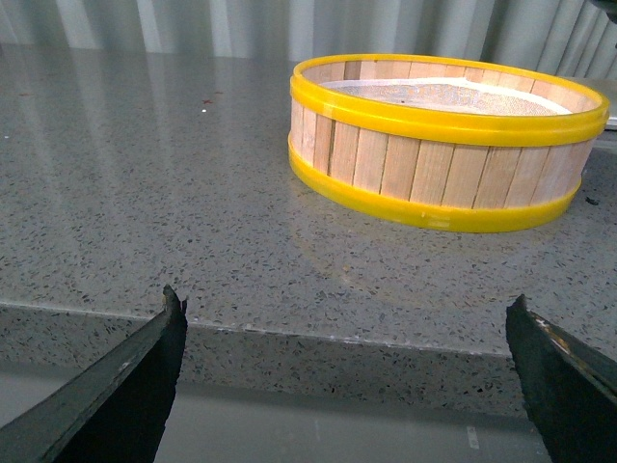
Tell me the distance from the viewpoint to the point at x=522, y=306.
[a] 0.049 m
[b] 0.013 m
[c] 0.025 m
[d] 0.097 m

d

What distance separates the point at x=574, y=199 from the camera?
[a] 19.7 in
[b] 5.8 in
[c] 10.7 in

c

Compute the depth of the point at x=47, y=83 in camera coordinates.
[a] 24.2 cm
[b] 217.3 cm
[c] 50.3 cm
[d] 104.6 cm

c

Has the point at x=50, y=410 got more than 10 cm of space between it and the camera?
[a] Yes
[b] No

b

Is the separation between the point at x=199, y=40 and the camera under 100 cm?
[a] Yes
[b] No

a

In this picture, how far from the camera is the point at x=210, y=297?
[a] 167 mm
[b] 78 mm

a

